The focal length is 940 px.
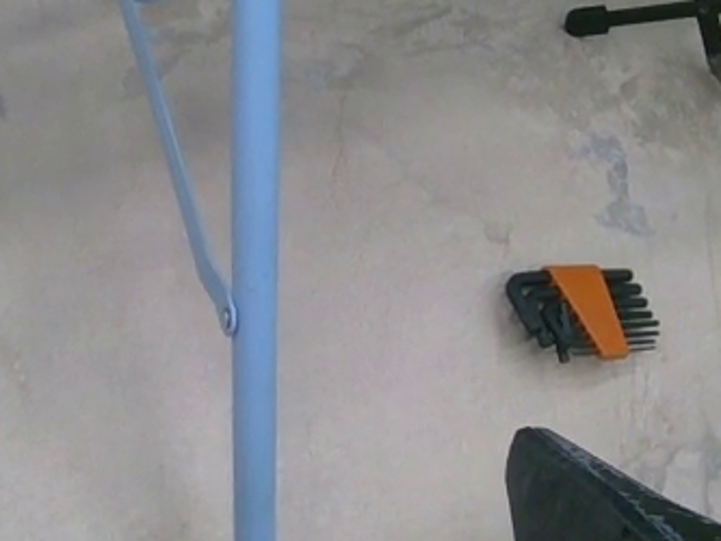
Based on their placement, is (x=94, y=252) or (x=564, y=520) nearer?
(x=564, y=520)

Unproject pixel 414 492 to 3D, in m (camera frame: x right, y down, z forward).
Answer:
(0.021, 0.091, 0.383)

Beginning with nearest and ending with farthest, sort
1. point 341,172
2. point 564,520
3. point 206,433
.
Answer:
point 564,520
point 206,433
point 341,172

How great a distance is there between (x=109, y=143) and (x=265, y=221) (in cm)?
15.7

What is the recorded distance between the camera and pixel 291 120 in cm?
42.5

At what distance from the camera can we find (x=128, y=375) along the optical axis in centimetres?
35.4

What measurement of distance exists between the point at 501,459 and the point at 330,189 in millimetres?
139

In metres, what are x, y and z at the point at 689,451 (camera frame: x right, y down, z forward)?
(0.151, 0.084, 0.445)

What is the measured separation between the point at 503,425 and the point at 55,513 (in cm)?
19.2

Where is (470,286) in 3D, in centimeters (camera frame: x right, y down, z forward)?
(4.9, 0.8, 43.1)

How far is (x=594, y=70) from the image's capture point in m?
0.512

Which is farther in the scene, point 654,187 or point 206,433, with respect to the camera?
point 654,187

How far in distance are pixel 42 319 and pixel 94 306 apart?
0.068ft

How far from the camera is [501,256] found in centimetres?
44.4

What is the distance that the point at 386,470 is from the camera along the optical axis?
1.252 feet

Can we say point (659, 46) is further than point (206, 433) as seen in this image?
Yes

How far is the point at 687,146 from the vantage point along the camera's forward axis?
20.38 inches

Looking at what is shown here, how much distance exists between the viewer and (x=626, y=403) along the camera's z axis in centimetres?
44.1

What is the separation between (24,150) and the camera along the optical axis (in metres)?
0.369

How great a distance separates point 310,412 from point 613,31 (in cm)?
28.9

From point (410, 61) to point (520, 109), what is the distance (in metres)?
0.062

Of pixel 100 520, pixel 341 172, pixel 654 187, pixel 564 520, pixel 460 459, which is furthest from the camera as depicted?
pixel 654 187

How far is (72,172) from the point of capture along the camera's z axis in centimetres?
37.5
